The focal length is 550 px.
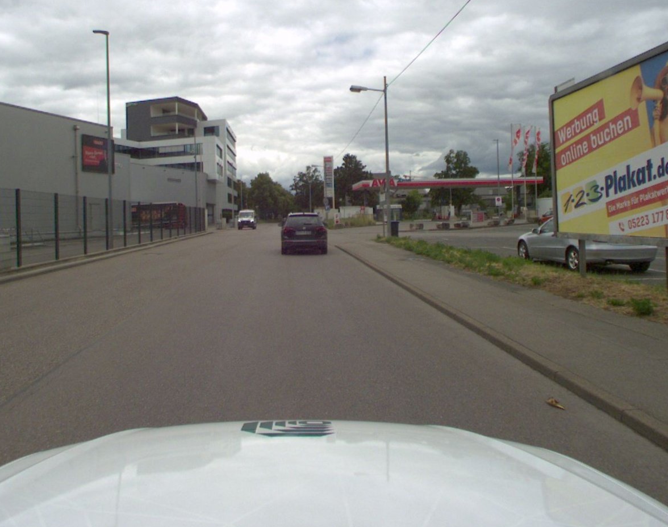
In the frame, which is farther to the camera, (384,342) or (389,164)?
(389,164)

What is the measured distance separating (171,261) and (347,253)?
6.85 meters

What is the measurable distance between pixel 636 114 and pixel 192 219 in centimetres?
3667

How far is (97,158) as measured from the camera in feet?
145

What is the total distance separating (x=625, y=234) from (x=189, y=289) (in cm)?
809

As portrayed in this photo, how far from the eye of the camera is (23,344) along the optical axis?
6.58 meters

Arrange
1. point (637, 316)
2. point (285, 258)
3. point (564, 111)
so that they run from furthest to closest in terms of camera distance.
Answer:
point (285, 258)
point (564, 111)
point (637, 316)

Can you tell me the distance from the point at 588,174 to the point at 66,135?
4055 centimetres

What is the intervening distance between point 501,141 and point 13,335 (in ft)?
177

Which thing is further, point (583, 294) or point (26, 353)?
point (583, 294)

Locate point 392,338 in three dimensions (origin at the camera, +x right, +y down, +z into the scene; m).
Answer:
(0.67, 0.89, 7.03)

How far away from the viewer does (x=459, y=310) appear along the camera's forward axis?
863cm

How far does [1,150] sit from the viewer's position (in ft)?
114

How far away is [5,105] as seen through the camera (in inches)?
1375

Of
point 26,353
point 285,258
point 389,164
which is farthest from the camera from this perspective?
point 389,164

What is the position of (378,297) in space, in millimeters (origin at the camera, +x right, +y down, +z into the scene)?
(757, 592, 10425)

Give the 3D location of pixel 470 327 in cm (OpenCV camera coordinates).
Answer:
(176, 81, 770)

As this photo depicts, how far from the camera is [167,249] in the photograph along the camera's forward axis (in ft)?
84.3

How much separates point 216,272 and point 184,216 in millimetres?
24923

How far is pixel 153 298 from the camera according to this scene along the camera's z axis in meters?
10.2

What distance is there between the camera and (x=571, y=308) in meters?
8.47

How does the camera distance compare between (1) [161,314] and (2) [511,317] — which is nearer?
(2) [511,317]

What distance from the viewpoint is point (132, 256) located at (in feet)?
69.4
